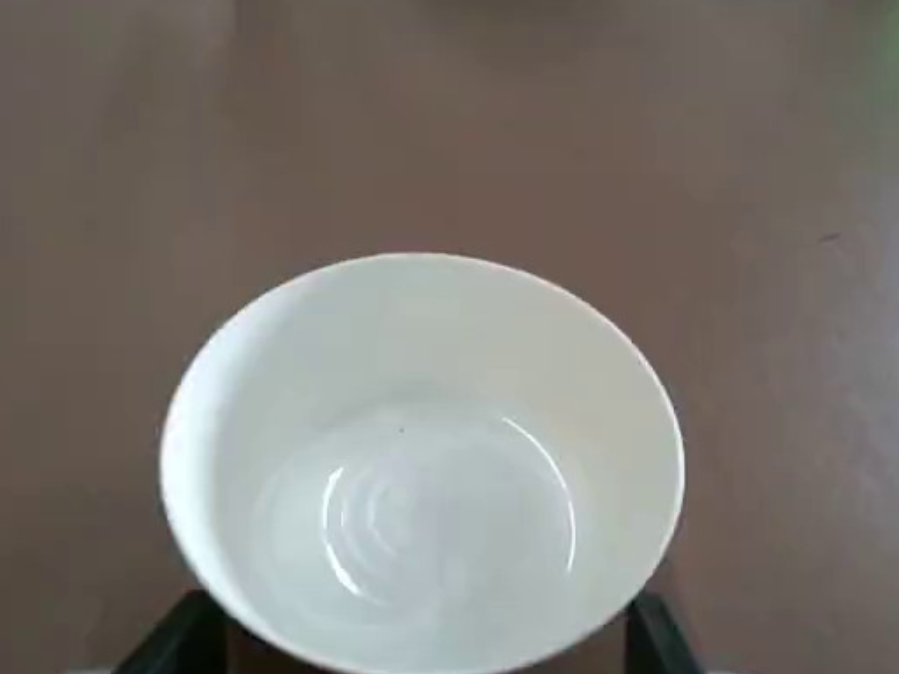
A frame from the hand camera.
The gripper needs to line up with the white bowl at [424, 472]; what side-to-side move does that take? Use millimeters. No need to be exact. -> 4 left
On the wrist camera, does the arm need to shift up or down to be pointed dead at the white bowl at [424, 472]? -> up
Give the along-axis distance from the fingertip plane to the white bowl at [424, 472]. Use millimeters. No need to be exact. -> 41
